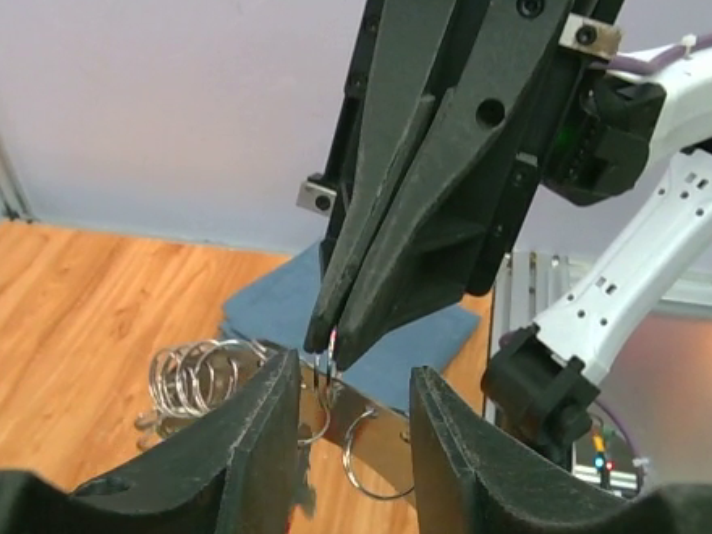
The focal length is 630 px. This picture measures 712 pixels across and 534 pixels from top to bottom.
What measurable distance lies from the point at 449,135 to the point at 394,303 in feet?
0.16

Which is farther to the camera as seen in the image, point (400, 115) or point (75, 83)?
point (75, 83)

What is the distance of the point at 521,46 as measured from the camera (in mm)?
177

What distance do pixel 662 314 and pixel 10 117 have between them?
2.916 feet

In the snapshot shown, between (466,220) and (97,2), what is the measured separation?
69.4 cm

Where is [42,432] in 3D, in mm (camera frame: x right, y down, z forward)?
(-320, 169, 633)

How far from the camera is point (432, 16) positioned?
0.18m

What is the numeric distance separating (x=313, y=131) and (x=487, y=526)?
758mm

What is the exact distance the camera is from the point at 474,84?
17.7 centimetres

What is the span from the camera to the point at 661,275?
48.5 centimetres

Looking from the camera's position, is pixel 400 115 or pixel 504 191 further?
pixel 504 191

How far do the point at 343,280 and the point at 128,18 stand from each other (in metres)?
0.71

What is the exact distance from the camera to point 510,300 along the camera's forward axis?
2.545 ft

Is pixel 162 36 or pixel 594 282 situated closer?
pixel 594 282

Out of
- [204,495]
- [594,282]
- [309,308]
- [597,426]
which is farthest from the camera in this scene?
[309,308]

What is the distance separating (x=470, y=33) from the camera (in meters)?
0.18

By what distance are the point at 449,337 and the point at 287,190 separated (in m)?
0.31

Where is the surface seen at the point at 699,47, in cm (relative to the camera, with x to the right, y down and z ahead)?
(20.9, -13.3, 38.7)

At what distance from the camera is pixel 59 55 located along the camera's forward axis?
795 mm

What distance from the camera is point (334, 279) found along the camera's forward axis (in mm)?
156

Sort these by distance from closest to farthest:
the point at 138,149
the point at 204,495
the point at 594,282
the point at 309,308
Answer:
1. the point at 204,495
2. the point at 594,282
3. the point at 309,308
4. the point at 138,149

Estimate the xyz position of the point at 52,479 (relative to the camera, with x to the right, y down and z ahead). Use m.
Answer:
(-0.290, 0.204, 0.591)

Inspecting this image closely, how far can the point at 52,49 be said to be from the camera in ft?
2.59
